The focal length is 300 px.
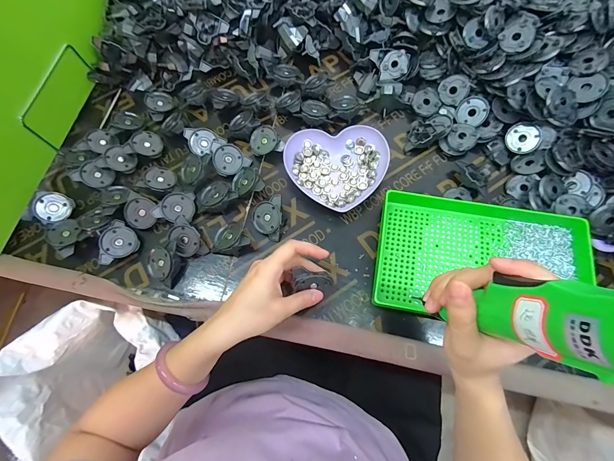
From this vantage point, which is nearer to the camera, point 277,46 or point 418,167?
point 418,167

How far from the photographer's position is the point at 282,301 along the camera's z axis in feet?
1.077

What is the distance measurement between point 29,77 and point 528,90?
655mm

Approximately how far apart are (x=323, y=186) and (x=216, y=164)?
0.522 ft

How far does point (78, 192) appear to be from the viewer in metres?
0.450

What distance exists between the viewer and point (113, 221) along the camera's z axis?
415mm

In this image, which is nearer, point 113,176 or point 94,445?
point 94,445

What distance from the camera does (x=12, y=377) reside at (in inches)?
21.13

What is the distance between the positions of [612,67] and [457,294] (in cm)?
41.6

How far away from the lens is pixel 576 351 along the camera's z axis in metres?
0.149

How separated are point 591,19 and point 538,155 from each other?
178 millimetres

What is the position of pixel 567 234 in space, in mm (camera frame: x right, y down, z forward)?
(331, 5, 386)

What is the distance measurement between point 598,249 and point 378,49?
409 mm

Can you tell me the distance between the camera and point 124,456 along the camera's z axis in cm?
34.2

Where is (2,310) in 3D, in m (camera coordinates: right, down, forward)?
(-0.775, 0.204, 0.773)

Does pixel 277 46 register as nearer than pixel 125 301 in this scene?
No

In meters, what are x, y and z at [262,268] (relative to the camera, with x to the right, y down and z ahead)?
(-0.047, 0.041, 0.325)

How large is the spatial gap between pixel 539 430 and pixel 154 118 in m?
1.177

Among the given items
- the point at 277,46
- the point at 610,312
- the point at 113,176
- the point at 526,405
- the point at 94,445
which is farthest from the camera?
the point at 526,405

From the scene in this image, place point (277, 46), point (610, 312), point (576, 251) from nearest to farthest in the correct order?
point (610, 312)
point (576, 251)
point (277, 46)

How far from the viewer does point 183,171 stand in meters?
0.448

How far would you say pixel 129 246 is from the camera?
1.343ft

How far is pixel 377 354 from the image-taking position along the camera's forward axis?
361 mm
